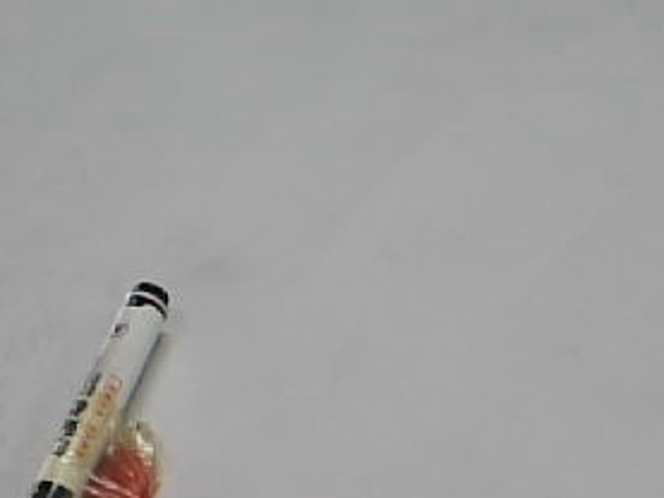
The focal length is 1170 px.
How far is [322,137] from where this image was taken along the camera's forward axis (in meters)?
0.433

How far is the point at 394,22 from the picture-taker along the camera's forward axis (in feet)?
1.509

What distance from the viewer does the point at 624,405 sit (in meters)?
0.331

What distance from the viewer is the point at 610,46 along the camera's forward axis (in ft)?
1.364

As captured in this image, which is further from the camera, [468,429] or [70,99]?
[70,99]

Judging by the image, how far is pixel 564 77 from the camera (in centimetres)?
41.4

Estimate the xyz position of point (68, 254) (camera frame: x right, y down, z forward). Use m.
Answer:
(-0.100, 0.002, 0.439)

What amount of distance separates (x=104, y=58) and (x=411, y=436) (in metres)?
0.248

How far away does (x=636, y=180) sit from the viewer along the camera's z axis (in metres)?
0.378

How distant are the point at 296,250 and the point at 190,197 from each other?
0.183 ft

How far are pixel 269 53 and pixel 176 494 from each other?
19.5 cm

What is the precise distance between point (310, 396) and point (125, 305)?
7.9cm

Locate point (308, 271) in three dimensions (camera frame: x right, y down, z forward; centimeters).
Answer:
(-0.8, 0.8, 39.6)

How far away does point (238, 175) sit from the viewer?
436mm

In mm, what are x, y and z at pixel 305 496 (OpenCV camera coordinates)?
(-8, 73, 342)

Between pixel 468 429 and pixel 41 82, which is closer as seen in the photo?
pixel 468 429

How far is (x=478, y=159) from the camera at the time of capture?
40.3 cm

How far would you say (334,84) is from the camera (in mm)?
449

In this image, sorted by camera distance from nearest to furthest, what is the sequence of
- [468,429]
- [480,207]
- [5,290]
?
1. [468,429]
2. [480,207]
3. [5,290]

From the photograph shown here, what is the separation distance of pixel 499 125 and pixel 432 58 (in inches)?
1.82

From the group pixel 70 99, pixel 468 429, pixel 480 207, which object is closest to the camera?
pixel 468 429

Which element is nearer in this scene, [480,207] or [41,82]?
[480,207]

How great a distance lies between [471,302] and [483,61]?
105 mm
